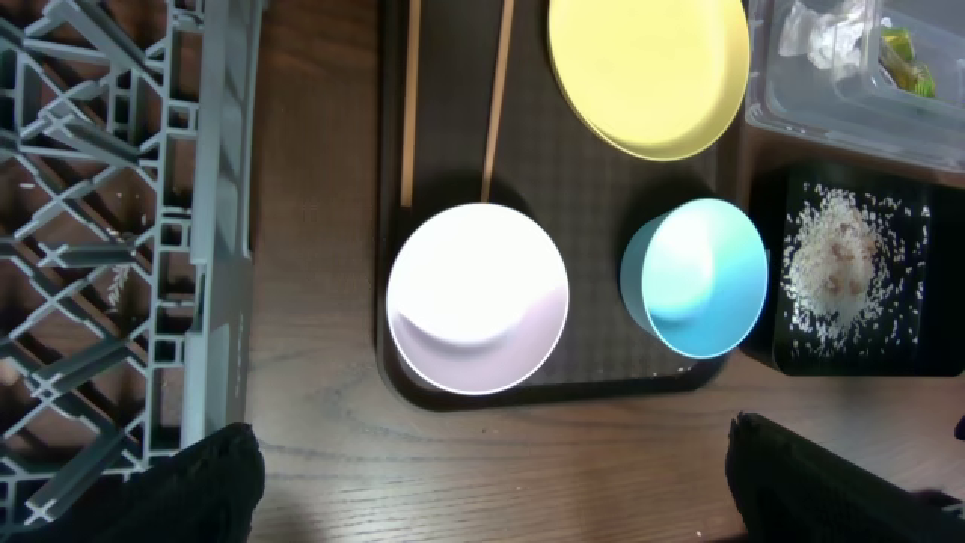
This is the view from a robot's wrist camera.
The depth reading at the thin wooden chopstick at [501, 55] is 13.8 inches.
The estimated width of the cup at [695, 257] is 4.5 inches.
